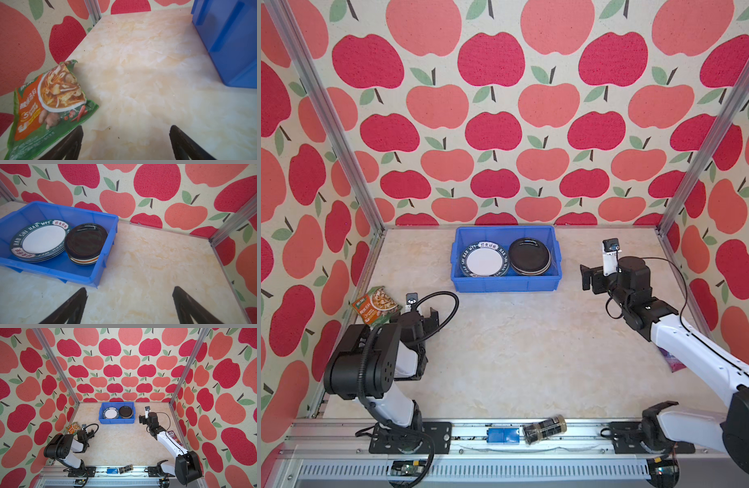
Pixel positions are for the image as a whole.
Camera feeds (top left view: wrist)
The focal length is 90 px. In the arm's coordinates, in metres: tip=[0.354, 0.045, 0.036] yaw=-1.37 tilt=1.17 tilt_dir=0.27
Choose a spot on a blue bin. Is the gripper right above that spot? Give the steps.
Blue bin: at (229, 48)
Going straight down, the gripper lands at: (129, 135)
Gap right in the image: about 0.148 m
Gap up in the image: about 0.087 m
Image right, in the arm's axes = (cos(yaw), sin(yaw)) = (cos(-1.37), sin(-1.37)) = (0.199, -0.980)
Image up, in the arm's axes = (-sin(yaw), cos(yaw)) = (0.980, 0.199)
Move = gap right * image right + gap up * image up = 0.148 * (0.199, -0.980) + 0.087 * (0.980, 0.199) = (0.115, -0.128) m
New position = tip + move = (0.354, 0.045) + (0.115, -0.128) = (0.469, -0.083) m
Distance to move = sqrt(0.115^2 + (-0.128)^2) = 0.172 m
Lined up (within 0.02 m)? 0.172 >= 0.02, so no
